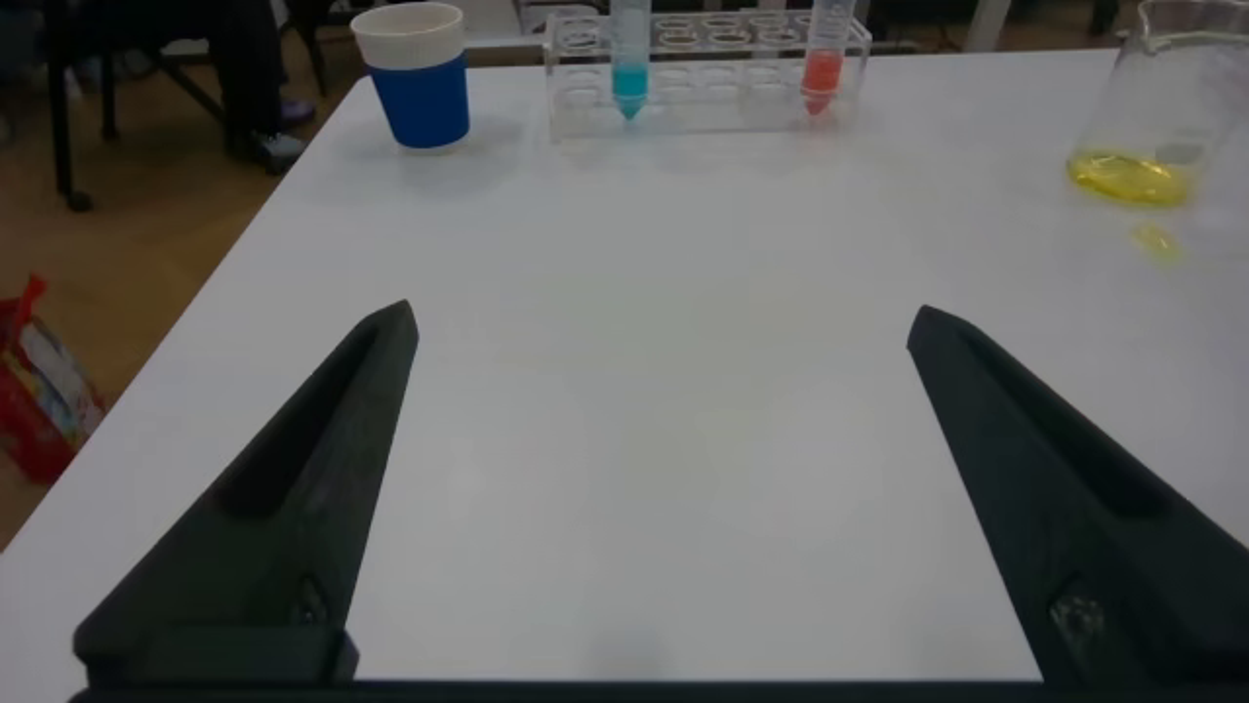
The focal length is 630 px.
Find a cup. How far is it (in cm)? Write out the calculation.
Pixel: (410, 36)
Endpoints: (374, 78), (466, 73)
Apparent span = sqrt((466 - 374)^2 + (78 - 73)^2) = 92 px
True span ≈ 6.3 cm
Depth = focal length * true span / apparent span = 630 * 6.3 / 92 = 43.1 cm
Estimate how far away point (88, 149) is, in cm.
215.5
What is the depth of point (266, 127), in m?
1.984
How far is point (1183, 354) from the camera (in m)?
0.311
